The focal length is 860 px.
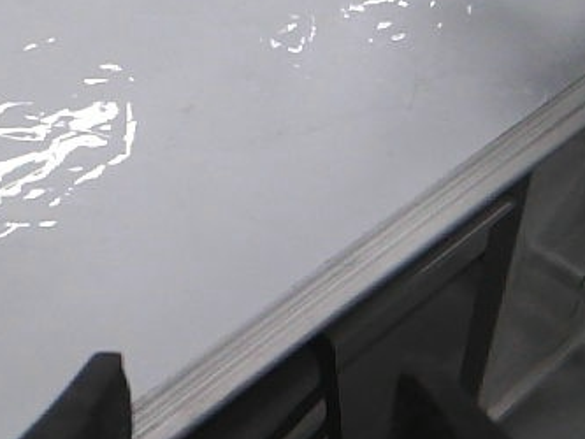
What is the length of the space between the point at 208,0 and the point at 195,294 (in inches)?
4.16

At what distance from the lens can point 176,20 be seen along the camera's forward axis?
0.301 metres

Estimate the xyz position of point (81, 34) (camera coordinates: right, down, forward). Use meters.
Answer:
(-0.070, -0.062, 0.283)

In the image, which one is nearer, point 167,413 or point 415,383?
point 415,383

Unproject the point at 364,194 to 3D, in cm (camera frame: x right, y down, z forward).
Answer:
(2.9, -1.0, 34.6)

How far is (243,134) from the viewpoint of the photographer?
1.041 ft

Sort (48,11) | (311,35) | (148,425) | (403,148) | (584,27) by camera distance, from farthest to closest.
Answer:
(584,27)
(403,148)
(311,35)
(148,425)
(48,11)

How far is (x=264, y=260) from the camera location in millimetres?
325

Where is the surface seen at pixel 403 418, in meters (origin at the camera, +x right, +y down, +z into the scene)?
(0.013, 0.023, 0.105)

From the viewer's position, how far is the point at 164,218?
0.994 feet

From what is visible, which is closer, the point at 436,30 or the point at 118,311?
the point at 118,311

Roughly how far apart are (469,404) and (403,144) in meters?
0.259

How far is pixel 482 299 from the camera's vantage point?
0.597 metres

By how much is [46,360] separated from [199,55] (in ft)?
0.384

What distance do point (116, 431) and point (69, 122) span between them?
19.9 cm

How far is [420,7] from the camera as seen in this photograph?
35.6 cm

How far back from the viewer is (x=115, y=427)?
0.098 meters

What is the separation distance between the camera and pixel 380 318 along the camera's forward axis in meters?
0.478

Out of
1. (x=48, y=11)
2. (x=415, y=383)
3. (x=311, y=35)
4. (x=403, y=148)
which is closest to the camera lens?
(x=415, y=383)

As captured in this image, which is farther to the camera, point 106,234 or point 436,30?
point 436,30

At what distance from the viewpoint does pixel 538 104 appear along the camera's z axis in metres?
0.390

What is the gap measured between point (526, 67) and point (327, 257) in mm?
130

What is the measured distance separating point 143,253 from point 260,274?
4.8cm
